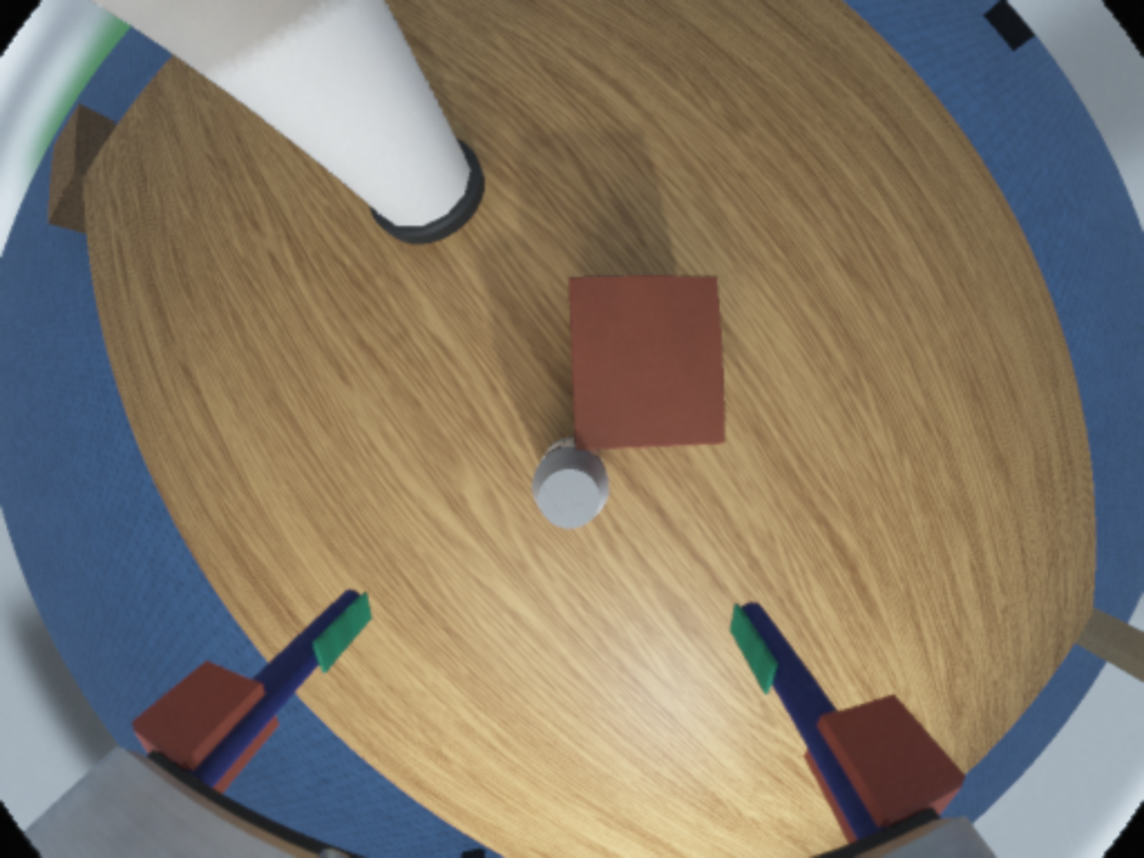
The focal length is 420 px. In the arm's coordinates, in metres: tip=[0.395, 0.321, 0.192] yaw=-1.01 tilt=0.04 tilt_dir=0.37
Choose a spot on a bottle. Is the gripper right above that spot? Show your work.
Bottle: pixel (570, 485)
Where the gripper would land: (561, 518)
Offset right in the picture ≈ 0.005 m
Offset up in the picture ≈ 0.017 m
Picture right, in the arm's axes = (cos(yaw), sin(yaw)) = (cos(-1.01), sin(-1.01)) = (0.532, -0.847)
Picture up, in the arm's axes = (-sin(yaw), cos(yaw)) = (0.847, 0.532)
Move = offset right · picture right + offset up · picture up = 0.005 · (0.532, -0.847) + 0.017 · (0.847, 0.532) = (0.017, 0.005) m
Target = tip + move = (0.395, 0.321) + (0.017, 0.005) = (0.412, 0.326) m
Distance to move = √(0.017² + 0.005²) = 0.018 m
Lined up (within 0.02 m)? 0.018 < 0.02, so yes
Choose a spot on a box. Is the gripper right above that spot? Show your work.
Box: pixel (646, 360)
Where the gripper would land: (561, 518)
Offset right in the picture ≈ 0.042 m
Offset up in the picture ≈ 0.079 m
Picture right, in the arm's axes = (cos(yaw), sin(yaw)) = (cos(-1.01), sin(-1.01)) = (0.532, -0.847)
Picture up, in the arm's axes = (-sin(yaw), cos(yaw)) = (0.847, 0.532)
Move = offset right · picture right + offset up · picture up = 0.042 · (0.532, -0.847) + 0.079 · (0.847, 0.532) = (0.089, 0.006) m
Target = tip + move = (0.395, 0.321) + (0.089, 0.006) = (0.484, 0.327) m
Distance to move = √(0.089² + 0.006²) = 0.089 m
Lined up (within 0.02 m)? 0.089 ≥ 0.02, so no
